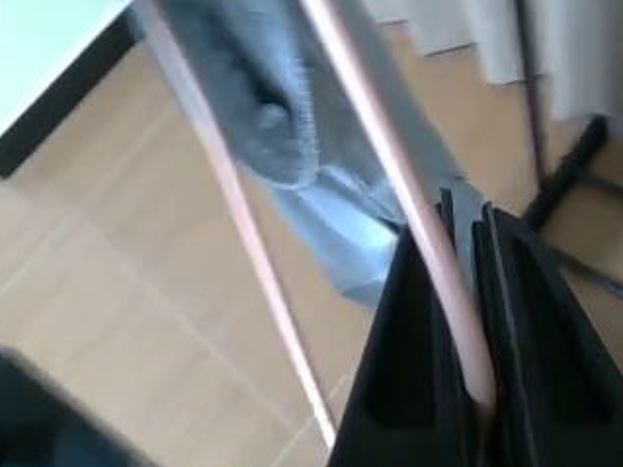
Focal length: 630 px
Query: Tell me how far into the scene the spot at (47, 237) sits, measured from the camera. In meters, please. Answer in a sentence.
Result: The camera's distance to the spot at (47, 237) comes out to 1.64 m.
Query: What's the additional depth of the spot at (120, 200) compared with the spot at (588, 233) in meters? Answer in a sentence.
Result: Along the depth axis, the spot at (120, 200) lies beyond the spot at (588, 233) by 0.52 m.
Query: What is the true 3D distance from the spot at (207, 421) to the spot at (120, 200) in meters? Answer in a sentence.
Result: A string stretched from the spot at (207, 421) to the spot at (120, 200) would measure 0.60 m.
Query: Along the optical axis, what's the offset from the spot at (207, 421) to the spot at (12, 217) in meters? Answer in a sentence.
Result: The distance from the camera to the spot at (12, 217) exceeds that to the spot at (207, 421) by 0.47 m.
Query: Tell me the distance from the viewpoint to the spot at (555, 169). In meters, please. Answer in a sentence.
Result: The z-distance from the camera to the spot at (555, 169) is 1.13 m.
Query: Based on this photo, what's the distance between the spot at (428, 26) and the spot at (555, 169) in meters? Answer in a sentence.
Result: The estimated distance from the spot at (555, 169) to the spot at (428, 26) is 0.37 m.
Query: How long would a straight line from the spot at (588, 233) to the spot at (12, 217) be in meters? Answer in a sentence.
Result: Between the spot at (588, 233) and the spot at (12, 217), the distance is 1.38 m.
